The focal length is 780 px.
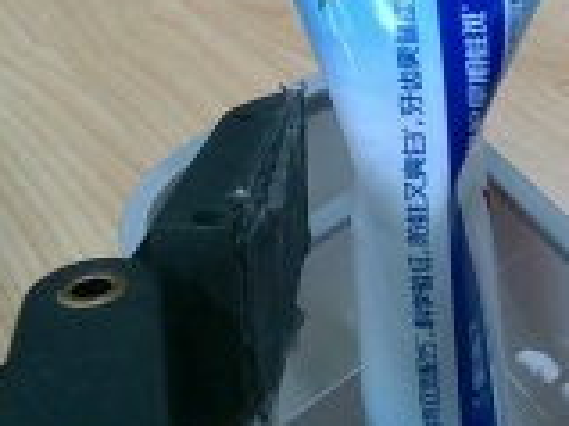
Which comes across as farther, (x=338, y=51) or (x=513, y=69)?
(x=513, y=69)

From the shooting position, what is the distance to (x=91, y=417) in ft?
0.199

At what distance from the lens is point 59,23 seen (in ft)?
1.280

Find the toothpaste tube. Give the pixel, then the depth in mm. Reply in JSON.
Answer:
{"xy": [441, 166], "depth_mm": 120}

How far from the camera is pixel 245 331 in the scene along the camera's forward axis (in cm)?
8.0

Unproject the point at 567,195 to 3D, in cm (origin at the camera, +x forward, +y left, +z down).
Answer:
(28.3, -10.7, -0.6)

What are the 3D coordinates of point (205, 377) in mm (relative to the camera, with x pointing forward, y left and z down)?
(82, 7, 16)

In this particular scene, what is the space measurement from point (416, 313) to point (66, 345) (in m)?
0.074

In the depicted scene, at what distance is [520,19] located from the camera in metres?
0.119

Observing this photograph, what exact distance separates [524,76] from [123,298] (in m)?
0.280

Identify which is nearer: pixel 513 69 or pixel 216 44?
pixel 513 69

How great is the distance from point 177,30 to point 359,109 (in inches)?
10.48

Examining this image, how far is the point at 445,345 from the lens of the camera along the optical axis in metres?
0.134

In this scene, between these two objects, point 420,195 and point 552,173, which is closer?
point 420,195

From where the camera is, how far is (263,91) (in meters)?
0.341

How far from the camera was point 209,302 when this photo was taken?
0.079m

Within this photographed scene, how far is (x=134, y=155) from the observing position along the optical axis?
0.332 metres

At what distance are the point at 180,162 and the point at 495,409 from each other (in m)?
0.086
